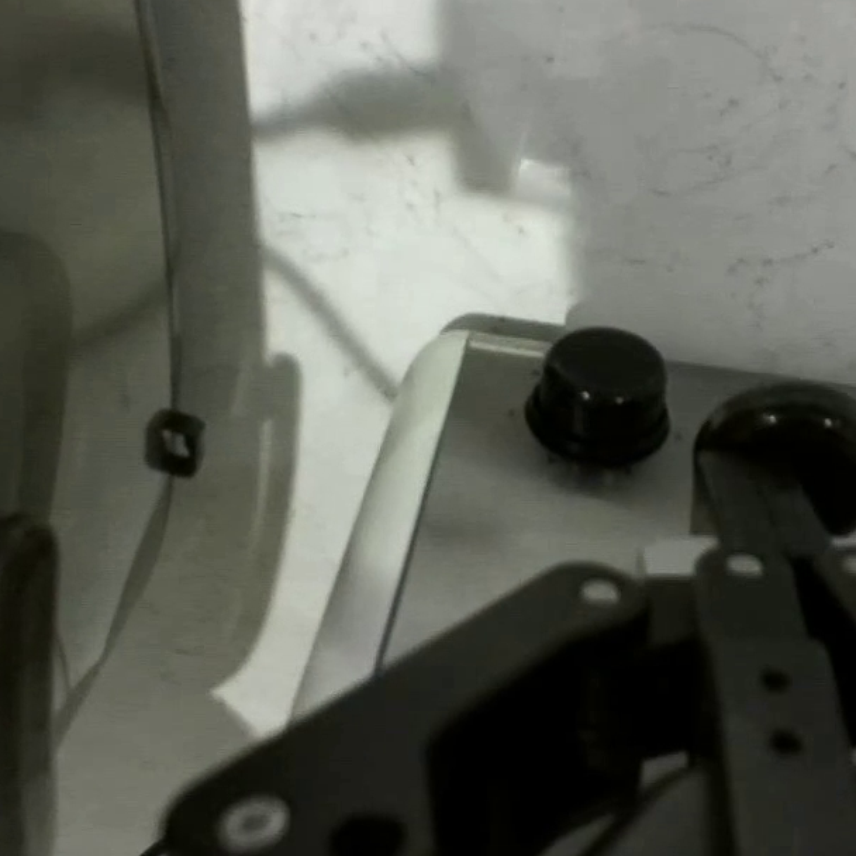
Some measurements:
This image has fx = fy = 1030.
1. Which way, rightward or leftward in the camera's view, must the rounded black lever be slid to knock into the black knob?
Leftward.
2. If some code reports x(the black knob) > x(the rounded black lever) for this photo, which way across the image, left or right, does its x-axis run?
Left.
